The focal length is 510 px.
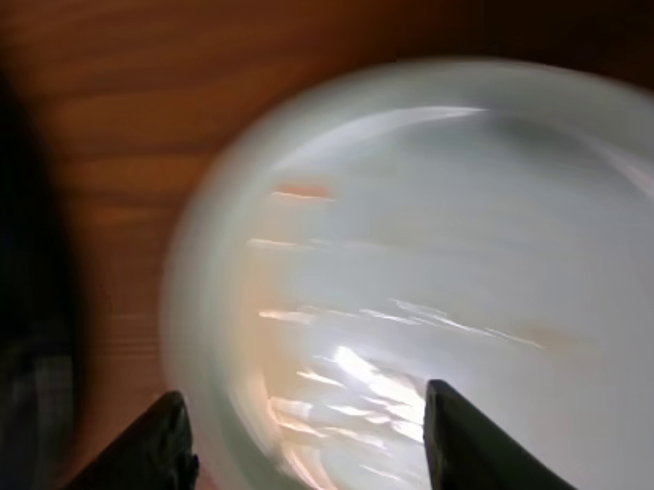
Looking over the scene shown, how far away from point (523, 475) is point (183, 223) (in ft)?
0.497

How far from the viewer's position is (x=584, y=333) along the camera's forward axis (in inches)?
6.09

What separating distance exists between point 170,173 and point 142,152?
0.046 ft

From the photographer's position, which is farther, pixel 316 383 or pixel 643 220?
pixel 316 383

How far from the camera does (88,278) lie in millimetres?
205

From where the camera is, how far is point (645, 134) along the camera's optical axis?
139 millimetres

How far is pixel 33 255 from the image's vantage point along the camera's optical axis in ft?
0.688

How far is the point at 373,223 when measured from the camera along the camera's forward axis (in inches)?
6.61

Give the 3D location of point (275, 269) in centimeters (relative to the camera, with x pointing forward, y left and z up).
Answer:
(18.2, 1.9, -0.9)

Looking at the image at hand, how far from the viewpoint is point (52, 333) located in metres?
0.217

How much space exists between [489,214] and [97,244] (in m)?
0.149

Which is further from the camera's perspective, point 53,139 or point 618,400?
point 53,139

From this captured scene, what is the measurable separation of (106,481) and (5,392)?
22.0 centimetres

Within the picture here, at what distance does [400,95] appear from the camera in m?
0.155

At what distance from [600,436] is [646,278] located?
0.052 metres

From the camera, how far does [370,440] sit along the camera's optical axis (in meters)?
0.188

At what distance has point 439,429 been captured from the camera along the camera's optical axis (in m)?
0.084

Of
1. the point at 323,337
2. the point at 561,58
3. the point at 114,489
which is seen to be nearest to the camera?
the point at 114,489

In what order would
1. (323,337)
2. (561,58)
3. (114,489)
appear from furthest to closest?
(323,337)
(561,58)
(114,489)

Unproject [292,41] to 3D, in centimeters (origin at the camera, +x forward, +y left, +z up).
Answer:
(16.0, 1.1, 6.5)

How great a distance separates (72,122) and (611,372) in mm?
205

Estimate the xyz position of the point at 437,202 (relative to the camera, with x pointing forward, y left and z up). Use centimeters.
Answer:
(16.0, -3.4, 1.3)

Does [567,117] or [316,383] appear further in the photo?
[316,383]
